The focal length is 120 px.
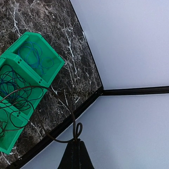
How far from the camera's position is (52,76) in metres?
0.389

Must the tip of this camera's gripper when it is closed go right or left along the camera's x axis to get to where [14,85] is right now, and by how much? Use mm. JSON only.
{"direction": "left", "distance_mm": 220}

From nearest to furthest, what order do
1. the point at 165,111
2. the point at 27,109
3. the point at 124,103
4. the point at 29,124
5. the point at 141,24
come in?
the point at 27,109, the point at 29,124, the point at 165,111, the point at 141,24, the point at 124,103

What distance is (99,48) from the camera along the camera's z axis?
2.228 feet

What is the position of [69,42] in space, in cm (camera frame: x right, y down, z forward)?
(-7.0, -20.6, 56.9)

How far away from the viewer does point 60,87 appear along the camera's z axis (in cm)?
50.8

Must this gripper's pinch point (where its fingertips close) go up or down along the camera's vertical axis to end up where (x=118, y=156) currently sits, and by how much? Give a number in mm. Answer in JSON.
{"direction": "down", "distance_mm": 175}

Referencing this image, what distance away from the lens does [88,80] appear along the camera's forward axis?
651mm

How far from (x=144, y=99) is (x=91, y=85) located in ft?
0.971

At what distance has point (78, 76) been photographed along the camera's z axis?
0.596 meters

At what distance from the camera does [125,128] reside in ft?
1.436

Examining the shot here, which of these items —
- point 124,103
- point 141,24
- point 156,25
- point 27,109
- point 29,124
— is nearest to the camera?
point 27,109

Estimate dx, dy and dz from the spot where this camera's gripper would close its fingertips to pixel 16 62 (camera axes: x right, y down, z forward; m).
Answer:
(-0.181, -0.114, 0.202)

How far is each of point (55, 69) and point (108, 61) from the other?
37.6 cm

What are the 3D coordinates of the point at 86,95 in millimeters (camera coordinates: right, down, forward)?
(12, 58, 632)

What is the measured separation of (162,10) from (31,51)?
0.592 meters

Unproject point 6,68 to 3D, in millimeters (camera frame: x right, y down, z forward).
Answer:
(-252, -53, 333)

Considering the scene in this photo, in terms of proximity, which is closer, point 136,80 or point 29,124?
point 29,124

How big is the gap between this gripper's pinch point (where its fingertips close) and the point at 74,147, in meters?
0.013

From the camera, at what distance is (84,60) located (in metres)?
0.641

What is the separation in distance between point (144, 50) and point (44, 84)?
0.494 metres

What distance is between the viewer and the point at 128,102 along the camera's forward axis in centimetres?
60.3

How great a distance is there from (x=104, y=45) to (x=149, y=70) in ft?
0.928

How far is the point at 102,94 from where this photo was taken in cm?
78.7

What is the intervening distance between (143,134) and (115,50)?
444 millimetres

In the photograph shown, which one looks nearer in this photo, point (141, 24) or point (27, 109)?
point (27, 109)
